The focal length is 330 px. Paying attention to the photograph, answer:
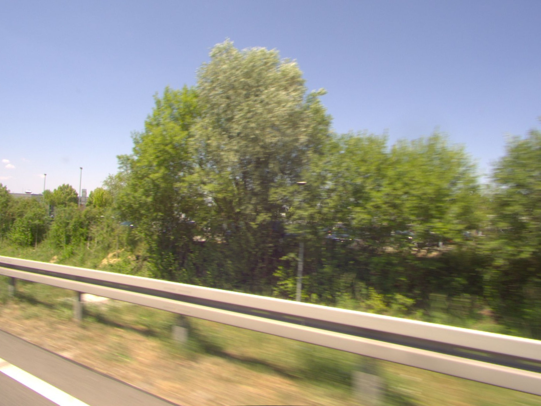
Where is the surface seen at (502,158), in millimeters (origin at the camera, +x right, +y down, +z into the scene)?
(7538, -1391, 10800)

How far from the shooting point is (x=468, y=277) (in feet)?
40.5

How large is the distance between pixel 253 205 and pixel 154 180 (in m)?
5.18

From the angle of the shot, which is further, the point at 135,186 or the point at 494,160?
the point at 135,186

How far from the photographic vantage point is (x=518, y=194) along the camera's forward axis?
9.71 metres

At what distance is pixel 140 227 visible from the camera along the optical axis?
65.4 feet

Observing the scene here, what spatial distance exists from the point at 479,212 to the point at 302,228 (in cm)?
618

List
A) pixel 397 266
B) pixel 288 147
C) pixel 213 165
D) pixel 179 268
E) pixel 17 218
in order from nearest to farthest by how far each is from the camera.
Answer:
pixel 288 147 < pixel 397 266 < pixel 213 165 < pixel 179 268 < pixel 17 218

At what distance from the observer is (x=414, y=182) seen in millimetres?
11926

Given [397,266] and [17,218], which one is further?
[17,218]

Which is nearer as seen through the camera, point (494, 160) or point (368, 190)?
point (494, 160)

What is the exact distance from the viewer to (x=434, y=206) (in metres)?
10.7

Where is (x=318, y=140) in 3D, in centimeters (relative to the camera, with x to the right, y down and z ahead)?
(210, -262, 1449)

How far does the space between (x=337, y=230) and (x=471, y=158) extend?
525cm

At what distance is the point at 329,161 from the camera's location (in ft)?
44.7

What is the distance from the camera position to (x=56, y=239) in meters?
25.5

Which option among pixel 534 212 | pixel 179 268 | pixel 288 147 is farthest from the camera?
pixel 179 268

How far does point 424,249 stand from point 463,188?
324 cm

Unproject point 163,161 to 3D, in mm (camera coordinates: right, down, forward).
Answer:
(-4358, -1602, 13561)

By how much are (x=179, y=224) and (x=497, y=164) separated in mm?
15978

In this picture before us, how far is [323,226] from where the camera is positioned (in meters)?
13.9

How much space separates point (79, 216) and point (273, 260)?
51.7ft

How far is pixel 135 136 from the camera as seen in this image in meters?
17.5
